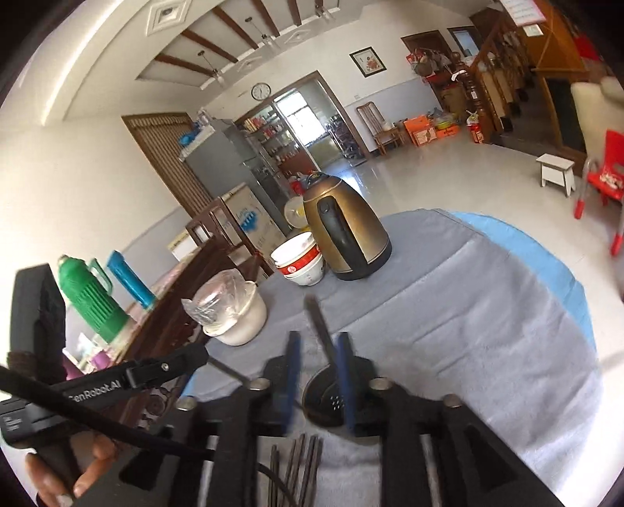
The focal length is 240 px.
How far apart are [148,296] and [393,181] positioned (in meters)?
2.713

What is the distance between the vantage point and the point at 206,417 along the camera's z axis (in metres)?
0.067

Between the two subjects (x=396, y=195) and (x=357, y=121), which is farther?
(x=357, y=121)

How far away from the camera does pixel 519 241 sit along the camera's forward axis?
0.310 m

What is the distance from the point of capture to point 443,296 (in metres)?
0.352

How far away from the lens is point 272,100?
3.449 meters

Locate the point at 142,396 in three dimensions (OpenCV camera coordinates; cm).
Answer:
(-43.4, 30.4, 42.8)

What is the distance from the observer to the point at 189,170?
2.519 meters

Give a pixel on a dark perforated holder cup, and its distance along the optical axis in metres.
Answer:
(326, 396), 0.243 metres

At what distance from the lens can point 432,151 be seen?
9.022ft

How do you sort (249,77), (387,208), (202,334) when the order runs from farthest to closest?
(249,77)
(387,208)
(202,334)

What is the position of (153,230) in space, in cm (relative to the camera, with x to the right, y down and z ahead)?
(-146.0, -40.3, 178.0)

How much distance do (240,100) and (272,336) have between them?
15.099 ft

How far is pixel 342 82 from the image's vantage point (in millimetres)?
3234

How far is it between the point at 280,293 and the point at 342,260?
0.772ft

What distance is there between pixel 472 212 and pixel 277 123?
386.4cm

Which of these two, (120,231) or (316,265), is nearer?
(316,265)

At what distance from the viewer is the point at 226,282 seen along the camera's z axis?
52.6cm
